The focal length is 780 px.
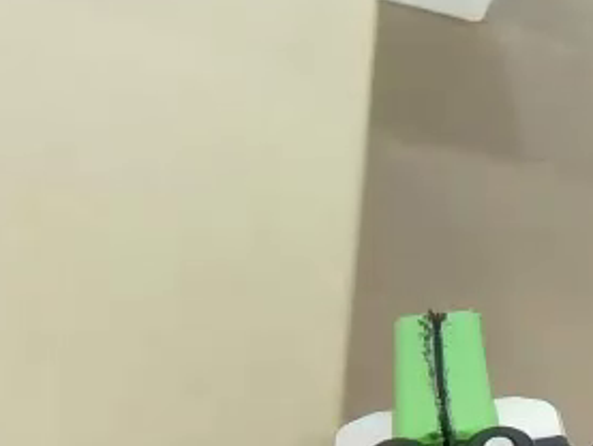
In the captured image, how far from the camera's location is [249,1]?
32.4 centimetres

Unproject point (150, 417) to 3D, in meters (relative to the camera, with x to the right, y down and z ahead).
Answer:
(-0.037, 0.050, 0.192)

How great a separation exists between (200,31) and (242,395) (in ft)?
0.517

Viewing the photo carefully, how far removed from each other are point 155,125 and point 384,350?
6.74 inches

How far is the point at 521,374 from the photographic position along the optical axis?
0.380 metres

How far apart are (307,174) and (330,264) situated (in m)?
0.038

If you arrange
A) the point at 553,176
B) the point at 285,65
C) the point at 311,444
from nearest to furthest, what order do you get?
the point at 311,444
the point at 285,65
the point at 553,176

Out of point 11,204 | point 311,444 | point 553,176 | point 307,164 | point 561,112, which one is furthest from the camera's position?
point 561,112

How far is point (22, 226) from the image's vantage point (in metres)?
0.219

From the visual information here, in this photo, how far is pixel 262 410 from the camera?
0.202 meters

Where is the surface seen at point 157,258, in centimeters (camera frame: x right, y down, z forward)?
(-4.1, 1.1, 22.6)

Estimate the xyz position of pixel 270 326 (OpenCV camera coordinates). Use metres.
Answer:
(-0.007, 0.030, 0.221)

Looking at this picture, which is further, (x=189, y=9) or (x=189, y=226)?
(x=189, y=9)

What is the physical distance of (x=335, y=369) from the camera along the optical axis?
0.711 ft

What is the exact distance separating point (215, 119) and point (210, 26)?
5.5cm

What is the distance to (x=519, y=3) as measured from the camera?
636 millimetres

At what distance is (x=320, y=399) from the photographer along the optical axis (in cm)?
20.9

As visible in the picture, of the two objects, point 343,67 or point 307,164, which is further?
point 343,67

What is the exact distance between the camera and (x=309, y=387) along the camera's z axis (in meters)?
0.211

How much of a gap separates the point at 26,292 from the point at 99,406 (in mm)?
40

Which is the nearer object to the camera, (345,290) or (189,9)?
(345,290)

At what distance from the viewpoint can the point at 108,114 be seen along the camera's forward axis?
258 millimetres

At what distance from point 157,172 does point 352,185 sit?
0.221 ft
